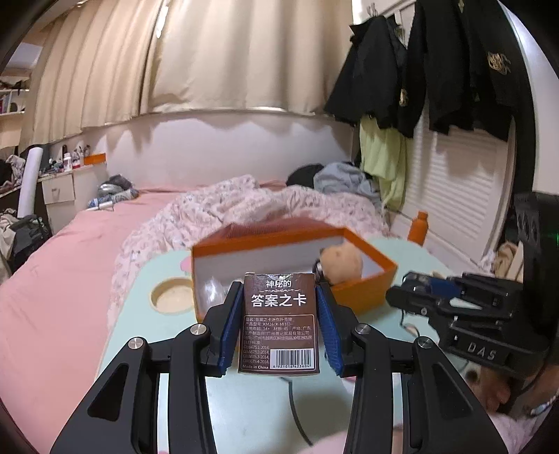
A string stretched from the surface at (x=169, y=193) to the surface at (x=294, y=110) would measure 100.0 centimetres.
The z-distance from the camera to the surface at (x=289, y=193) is 103.6 centimetres.
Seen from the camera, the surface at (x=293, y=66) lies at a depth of 111.0 centimetres.
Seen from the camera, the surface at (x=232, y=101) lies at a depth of 116.9 centimetres.
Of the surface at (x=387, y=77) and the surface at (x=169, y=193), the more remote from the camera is the surface at (x=169, y=193).
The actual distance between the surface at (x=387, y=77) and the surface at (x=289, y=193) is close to 74.0 centimetres.
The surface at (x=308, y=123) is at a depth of 133.1 centimetres.
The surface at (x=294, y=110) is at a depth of 124.3 centimetres.
